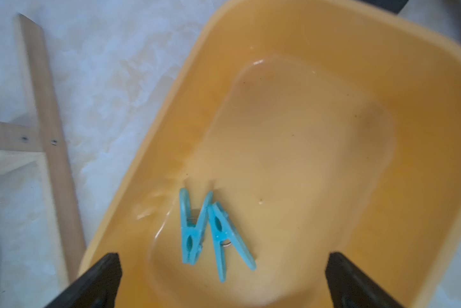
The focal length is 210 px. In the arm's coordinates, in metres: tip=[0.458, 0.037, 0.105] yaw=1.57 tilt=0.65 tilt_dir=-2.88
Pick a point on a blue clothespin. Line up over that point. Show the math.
Blue clothespin: at (224, 231)
Going straight down, the gripper lands at: (243, 230)
Offset right in the picture ≈ -0.014 m
Offset up in the picture ≈ 0.001 m
Picture right, in the arm's axes = (cos(yaw), sin(yaw)) = (cos(1.57), sin(1.57)) = (0.001, 1.000)
Picture up, in the arm's axes = (-sin(yaw), cos(yaw)) = (-1.000, 0.001)
Move = offset right × picture right + offset up × picture up = -0.014 × (0.001, 1.000) + 0.001 × (-1.000, 0.001) = (-0.001, -0.014) m
New position = tip + move = (0.458, 0.037) + (-0.001, -0.014) = (0.457, 0.023) m
Length of the move = √((-0.001)² + (-0.014)²) = 0.014 m
Lined up to begin with (within 0.02 m)? 0.014 < 0.02, so yes
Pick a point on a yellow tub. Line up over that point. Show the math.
Yellow tub: at (328, 114)
Going straight down, the gripper lands at: (243, 230)
Offset right in the picture ≈ 0.071 m
Offset up in the picture ≈ 0.088 m
Picture right, in the arm's axes = (cos(yaw), sin(yaw)) = (cos(1.57), sin(1.57)) = (0.001, 1.000)
Picture up, in the arm's axes = (-sin(yaw), cos(yaw)) = (-1.000, 0.001)
Move = offset right × picture right + offset up × picture up = 0.071 × (0.001, 1.000) + 0.088 × (-1.000, 0.001) = (-0.088, 0.071) m
New position = tip + move = (0.458, 0.037) + (-0.088, 0.071) = (0.370, 0.108) m
Length of the move = √((-0.088)² + 0.071²) = 0.113 m
Lined up to begin with (within 0.02 m)? 0.113 ≥ 0.02, so no
